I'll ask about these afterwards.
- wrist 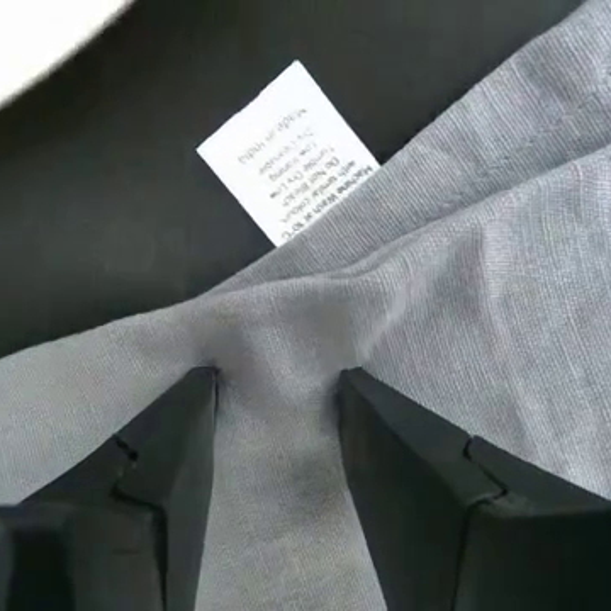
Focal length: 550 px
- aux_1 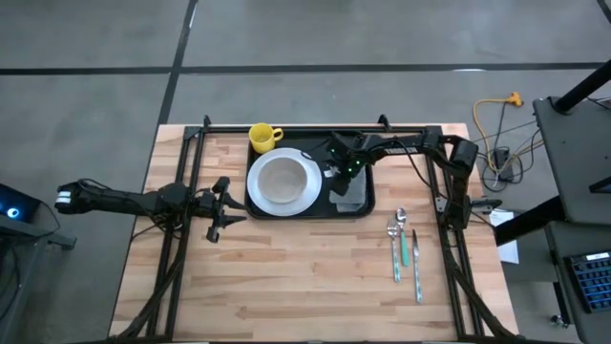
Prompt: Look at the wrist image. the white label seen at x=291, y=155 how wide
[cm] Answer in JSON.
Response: {"estimate_cm": 2.4}

